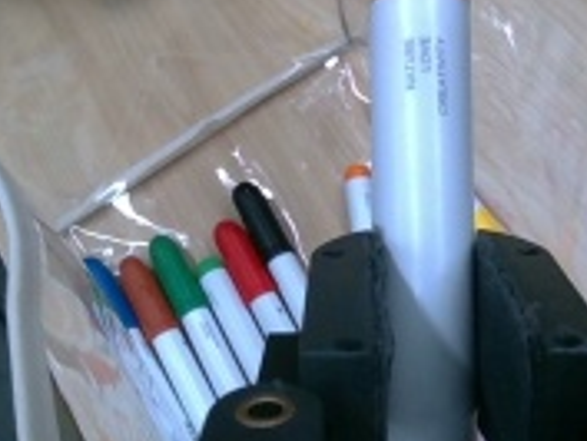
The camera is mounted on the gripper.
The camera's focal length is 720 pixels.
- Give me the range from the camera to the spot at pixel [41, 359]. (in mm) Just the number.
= 155
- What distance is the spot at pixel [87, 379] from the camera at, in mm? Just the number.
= 359
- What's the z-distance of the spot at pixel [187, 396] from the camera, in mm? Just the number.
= 334
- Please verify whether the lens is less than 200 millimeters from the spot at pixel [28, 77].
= nope
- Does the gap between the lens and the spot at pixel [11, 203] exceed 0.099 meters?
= yep
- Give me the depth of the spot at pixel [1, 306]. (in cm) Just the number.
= 43.1
